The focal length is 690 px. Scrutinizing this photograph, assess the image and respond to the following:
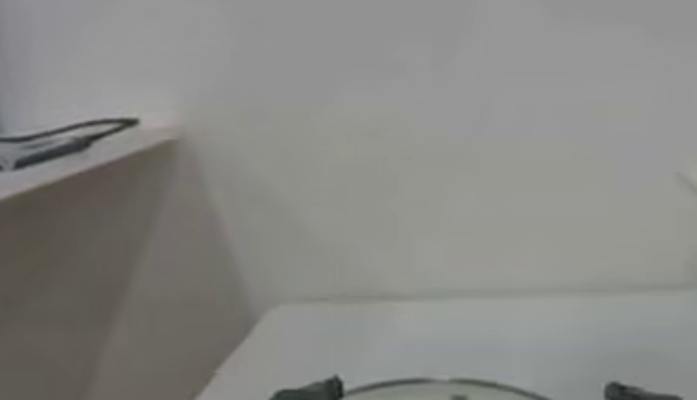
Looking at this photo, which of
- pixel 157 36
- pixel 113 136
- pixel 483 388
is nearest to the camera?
pixel 483 388

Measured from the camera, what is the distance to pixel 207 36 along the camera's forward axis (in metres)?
0.73

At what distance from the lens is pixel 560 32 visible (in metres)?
0.63

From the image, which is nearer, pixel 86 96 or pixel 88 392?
pixel 86 96

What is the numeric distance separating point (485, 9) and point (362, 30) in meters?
0.12

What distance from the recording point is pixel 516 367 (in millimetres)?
556

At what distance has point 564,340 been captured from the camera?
1.917ft

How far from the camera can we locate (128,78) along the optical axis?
75.9 centimetres

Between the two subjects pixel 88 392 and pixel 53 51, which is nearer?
pixel 53 51

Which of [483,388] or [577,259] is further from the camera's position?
[577,259]

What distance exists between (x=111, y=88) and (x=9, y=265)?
257 millimetres

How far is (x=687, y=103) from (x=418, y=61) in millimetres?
262

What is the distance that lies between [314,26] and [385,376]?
0.35m

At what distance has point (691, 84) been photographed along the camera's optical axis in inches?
24.13

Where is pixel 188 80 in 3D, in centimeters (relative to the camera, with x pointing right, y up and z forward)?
(-16.0, 12.2, 74.2)

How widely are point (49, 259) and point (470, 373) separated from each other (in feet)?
1.73

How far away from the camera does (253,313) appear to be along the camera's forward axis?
0.79 m

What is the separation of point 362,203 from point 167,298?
0.854 ft

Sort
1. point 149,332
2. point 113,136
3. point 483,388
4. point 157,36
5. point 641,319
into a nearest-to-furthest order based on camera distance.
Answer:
1. point 483,388
2. point 641,319
3. point 113,136
4. point 157,36
5. point 149,332

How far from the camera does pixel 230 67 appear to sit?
28.63 inches

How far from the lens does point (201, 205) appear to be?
77.5cm

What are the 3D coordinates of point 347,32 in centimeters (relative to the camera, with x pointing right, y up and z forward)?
(0.2, 16.4, 68.7)

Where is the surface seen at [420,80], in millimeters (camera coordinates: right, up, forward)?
(73, 118, 679)
